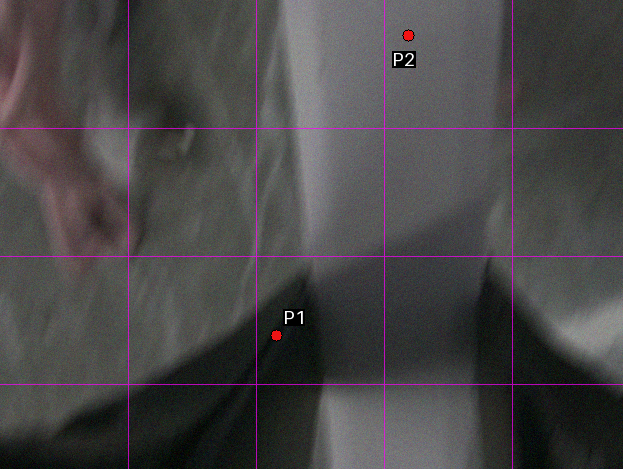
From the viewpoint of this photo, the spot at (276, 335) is 110 mm away.
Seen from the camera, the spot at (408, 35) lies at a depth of 101 mm.
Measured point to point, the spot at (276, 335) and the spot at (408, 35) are 48 mm apart.
